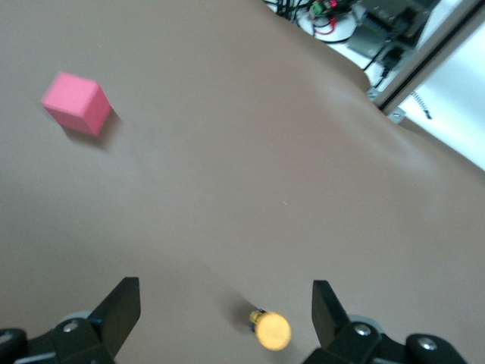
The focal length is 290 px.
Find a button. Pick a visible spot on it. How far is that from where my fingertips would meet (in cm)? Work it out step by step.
Where the fingertips would meet: at (226, 296), depth ~ 16.4 cm
Button: at (271, 331), depth ~ 32.3 cm
Forward = object depth - fingertip depth = 32.3 - 16.4 = 15.9 cm
Right of the fingertips ~ 4.0 cm
Down from the fingertips ~ 9.9 cm
Distance = sqrt(forward**2 + right**2 + down**2) = sqrt(15.9**2 + 4.0**2 + 9.9**2) = 19.2 cm
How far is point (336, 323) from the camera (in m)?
0.114
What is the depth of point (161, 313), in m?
0.392
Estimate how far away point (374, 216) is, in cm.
46.9
